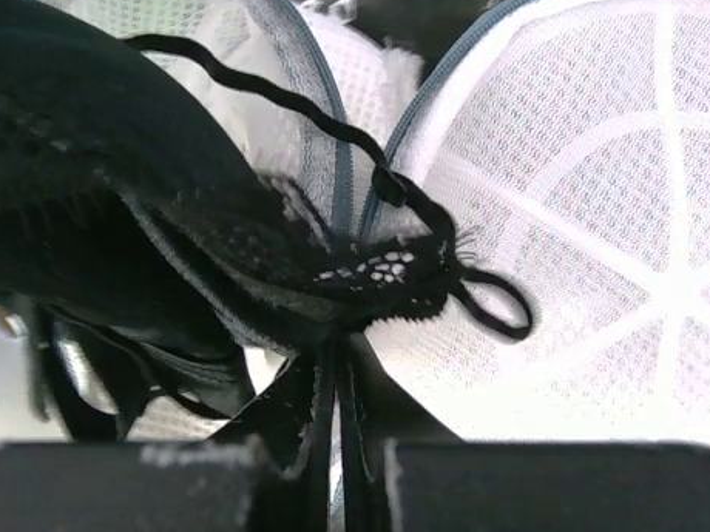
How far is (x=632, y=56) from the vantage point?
0.19 meters

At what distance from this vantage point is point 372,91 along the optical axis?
0.735 feet

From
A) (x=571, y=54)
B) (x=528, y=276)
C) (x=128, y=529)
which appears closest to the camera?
(x=128, y=529)

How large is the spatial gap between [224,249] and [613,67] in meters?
0.14

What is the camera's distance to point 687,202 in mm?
208

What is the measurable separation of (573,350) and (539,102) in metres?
0.09

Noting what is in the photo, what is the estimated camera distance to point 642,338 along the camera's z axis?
21.9 cm

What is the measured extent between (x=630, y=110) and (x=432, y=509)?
0.20m

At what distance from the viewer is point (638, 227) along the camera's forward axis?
0.21 meters

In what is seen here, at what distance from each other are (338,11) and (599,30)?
0.11 m

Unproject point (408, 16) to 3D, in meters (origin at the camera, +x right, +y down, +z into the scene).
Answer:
(0.021, -0.097, 0.232)

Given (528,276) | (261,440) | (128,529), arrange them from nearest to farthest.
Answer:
(128,529), (261,440), (528,276)

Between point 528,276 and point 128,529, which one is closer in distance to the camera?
point 128,529

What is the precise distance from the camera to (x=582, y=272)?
21.2 centimetres

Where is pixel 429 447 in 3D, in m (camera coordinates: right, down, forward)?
(0.004, 0.010, 0.034)

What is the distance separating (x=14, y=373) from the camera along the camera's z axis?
484 mm

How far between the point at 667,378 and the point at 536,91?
0.376ft

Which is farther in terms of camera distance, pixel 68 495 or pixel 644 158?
pixel 644 158

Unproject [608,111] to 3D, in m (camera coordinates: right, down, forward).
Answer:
(0.084, -0.051, 0.199)

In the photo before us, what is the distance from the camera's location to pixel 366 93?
22.3 cm

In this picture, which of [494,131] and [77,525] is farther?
[494,131]

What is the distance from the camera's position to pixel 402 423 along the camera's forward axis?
3.37 inches
